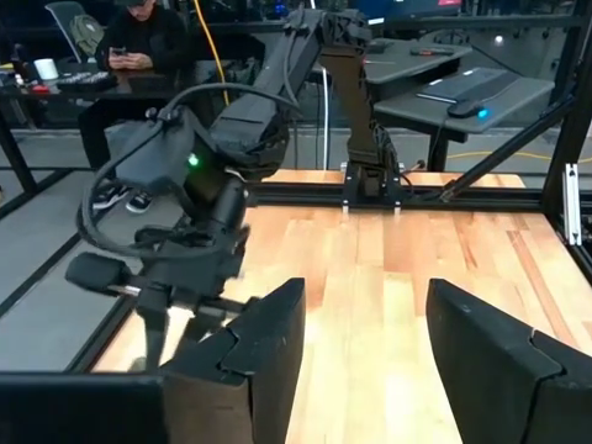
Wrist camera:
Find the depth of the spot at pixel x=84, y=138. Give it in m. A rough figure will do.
2.5 metres

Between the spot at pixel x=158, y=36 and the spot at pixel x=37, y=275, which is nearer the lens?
The spot at pixel x=37, y=275

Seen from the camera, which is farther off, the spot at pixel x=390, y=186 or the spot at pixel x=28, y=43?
The spot at pixel x=28, y=43

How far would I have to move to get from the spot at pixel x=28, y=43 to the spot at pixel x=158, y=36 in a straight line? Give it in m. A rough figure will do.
1.6 metres

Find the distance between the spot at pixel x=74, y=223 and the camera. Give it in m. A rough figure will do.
2.5 metres

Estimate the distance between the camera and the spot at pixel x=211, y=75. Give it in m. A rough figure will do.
2.2 metres

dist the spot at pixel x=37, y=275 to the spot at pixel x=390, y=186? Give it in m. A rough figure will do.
2.0 metres

